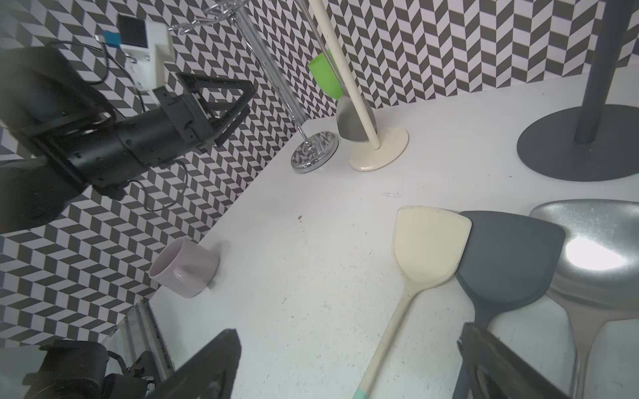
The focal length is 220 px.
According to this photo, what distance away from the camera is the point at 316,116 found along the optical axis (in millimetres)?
804

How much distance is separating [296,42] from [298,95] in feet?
0.559

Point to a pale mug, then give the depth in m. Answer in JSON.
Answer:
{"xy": [186, 268], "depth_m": 0.456}

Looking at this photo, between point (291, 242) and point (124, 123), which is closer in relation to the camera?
point (124, 123)

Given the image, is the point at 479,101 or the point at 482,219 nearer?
the point at 482,219

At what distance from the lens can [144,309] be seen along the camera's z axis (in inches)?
20.55

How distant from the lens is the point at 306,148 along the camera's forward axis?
626mm

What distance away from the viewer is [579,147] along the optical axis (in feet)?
0.928

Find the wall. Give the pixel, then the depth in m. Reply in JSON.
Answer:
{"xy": [87, 248], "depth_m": 0.518}

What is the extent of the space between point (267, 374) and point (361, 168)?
0.358 metres

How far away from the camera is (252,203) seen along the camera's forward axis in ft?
1.925

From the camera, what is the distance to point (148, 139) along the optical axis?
0.261 metres

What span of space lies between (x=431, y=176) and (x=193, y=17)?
0.697 metres

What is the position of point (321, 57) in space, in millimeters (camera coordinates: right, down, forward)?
(-17, -360, 583)

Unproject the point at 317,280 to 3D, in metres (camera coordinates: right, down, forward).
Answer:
(-0.017, 0.108, 0.342)

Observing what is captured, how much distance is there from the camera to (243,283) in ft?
1.360

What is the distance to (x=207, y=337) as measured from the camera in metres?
0.373

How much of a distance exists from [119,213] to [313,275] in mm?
536

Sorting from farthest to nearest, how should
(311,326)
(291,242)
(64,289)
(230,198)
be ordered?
(230,198) → (64,289) → (291,242) → (311,326)
